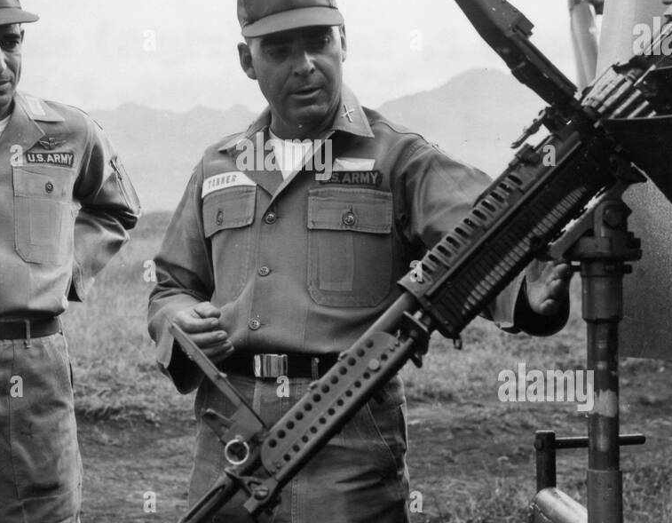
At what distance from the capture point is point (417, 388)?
724 centimetres

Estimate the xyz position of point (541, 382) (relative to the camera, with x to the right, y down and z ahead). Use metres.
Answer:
(0.43, 0.25, 2.84)

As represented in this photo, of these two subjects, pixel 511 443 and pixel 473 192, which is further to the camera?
pixel 511 443

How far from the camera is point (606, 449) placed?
2.21 m

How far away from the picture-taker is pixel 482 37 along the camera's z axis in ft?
7.67

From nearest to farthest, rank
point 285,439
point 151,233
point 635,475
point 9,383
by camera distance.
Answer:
point 285,439 < point 9,383 < point 635,475 < point 151,233

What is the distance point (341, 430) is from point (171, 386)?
463cm

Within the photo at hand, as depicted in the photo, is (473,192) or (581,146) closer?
(581,146)

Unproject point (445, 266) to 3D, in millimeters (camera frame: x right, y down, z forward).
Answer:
(188, 9, 2328)

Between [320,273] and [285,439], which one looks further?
[320,273]

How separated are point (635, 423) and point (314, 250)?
14.9ft

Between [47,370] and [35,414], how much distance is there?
114mm

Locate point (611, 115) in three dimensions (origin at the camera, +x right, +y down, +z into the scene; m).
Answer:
(0.47, -0.25, 2.30)

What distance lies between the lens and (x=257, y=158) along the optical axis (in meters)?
2.99

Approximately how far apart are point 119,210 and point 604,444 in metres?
1.98

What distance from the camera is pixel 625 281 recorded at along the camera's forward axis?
9.81 feet

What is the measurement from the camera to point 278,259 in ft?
9.43

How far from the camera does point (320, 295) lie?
111 inches

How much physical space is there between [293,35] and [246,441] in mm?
972

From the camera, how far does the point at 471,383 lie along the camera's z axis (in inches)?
290

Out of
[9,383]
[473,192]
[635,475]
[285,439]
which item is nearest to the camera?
[285,439]

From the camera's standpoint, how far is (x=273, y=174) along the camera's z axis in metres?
2.95

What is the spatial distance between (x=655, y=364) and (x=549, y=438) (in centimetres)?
505
